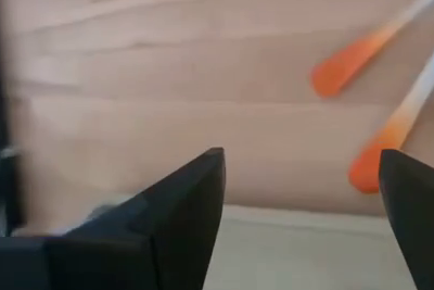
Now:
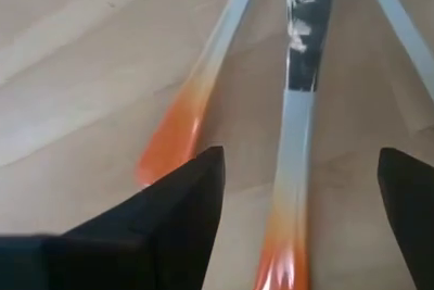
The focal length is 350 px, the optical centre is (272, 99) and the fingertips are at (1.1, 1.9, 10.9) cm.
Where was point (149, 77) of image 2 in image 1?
[348, 20]
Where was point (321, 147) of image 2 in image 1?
out of view
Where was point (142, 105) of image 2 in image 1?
[335, 35]
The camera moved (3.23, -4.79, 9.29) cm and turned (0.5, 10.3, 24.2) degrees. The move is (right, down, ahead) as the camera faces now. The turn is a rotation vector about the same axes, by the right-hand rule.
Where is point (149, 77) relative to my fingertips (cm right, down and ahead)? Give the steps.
In image 1: (348, 20)
Lens distortion: small
Without the rotation = (348, 20) rotated by (-0.5, -10.3, -24.2) degrees = (248, 13)
Disparity in x = 248 − 149 = 99 px
Pixels from centre = 248 − 272 = -24 px
Depth = (focal length × move right − pixels from centre × move ahead) ÷ disparity = (350 × 3.23 − (-24) × 9.29) ÷ 99 = (1130.5 − (-222.96)) ÷ 99 = 1353.46 ÷ 99 = 13.7 cm
Right of the camera = (x − centre x) × depth ÷ focal length = (149 − 272) × 13.7 ÷ 350 = -4.8 cm
Down from the camera = (y − centre y) × depth ÷ focal length = (77 − 99) × 13.7 ÷ 350 = -0.9 cm
Offset = (right, down, depth) − fingertips = (-4.8, -0.9, 13.7) − (1.1, 1.9, 10.9) = (-5.9, -2.8, 2.8) cm
Between the fingers? no
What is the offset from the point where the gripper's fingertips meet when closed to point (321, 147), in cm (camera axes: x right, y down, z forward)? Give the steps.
In image 1: out of view, so can't triangulate
Depth by eye ≈ 12.0 cm
Right of the camera = (x − centre x) × depth ÷ focal length = (321 − 272) × 12.0 ÷ 350 = 1.7 cm
Down from the camera = (y − centre y) × depth ÷ focal length = (147 − 99) × 12.0 ÷ 350 = 1.6 cm
Offset = (right, down, depth) − fingertips = (1.7, 1.6, 12.0) − (1.1, 1.9, 10.9) = (0.6, -0.3, 1.1) cm
Between the fingers? maybe
